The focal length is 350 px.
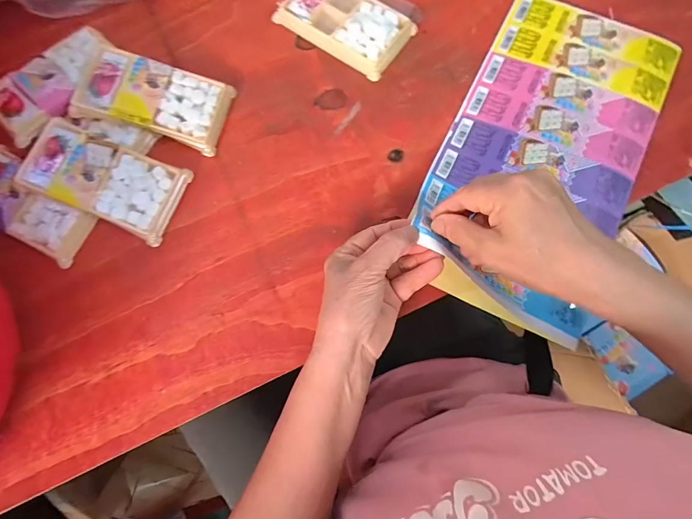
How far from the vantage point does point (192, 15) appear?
383 mm

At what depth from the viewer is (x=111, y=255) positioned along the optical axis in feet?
1.082

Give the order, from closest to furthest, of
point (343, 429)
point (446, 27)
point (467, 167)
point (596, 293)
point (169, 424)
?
1. point (596, 293)
2. point (343, 429)
3. point (169, 424)
4. point (467, 167)
5. point (446, 27)

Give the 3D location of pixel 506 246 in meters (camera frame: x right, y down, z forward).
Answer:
(0.103, -0.008, 0.223)

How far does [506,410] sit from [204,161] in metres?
0.346

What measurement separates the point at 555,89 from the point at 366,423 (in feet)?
1.220

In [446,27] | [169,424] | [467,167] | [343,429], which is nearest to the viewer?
[343,429]

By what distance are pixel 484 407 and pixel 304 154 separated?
278 mm

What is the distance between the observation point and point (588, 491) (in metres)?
0.172

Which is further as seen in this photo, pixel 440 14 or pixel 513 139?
pixel 440 14

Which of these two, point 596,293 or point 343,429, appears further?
point 343,429

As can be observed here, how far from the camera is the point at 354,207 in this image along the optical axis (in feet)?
1.106

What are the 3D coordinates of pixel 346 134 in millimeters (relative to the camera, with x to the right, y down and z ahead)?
(0, -127, 353)

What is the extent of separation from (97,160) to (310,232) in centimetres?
20.5

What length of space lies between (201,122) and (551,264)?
327 mm

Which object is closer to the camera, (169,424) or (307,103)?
(169,424)

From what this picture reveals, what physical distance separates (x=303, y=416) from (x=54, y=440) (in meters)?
0.236

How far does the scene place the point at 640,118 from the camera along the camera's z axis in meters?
0.332

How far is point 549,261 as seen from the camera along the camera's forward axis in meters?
0.210

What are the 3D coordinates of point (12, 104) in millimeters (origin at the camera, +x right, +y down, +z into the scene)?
(-314, -146, 326)

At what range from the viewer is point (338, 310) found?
0.809ft

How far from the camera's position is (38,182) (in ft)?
1.033

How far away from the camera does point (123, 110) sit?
329 mm
